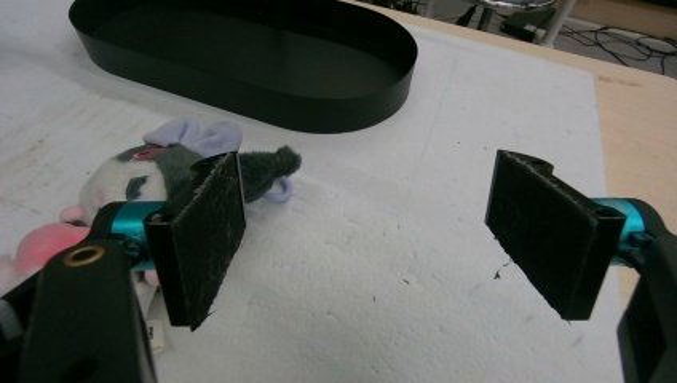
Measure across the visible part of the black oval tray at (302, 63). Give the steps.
Actual size ≈ 25.0 cm
Edge pixels: (99, 66), (412, 66)
Apparent size = 412 - 99 = 313 px
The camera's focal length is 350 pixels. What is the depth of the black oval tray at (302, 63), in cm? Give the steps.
Distance from the camera = focal length × actual size / apparent size = 350 × 25.0 / 313 = 28.0 cm
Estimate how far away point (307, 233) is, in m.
0.192
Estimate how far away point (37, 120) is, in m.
0.236
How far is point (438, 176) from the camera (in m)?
0.226
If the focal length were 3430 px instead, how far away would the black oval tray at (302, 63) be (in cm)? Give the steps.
Distance from the camera = focal length × actual size / apparent size = 3430 × 25.0 / 313 = 274.0 cm
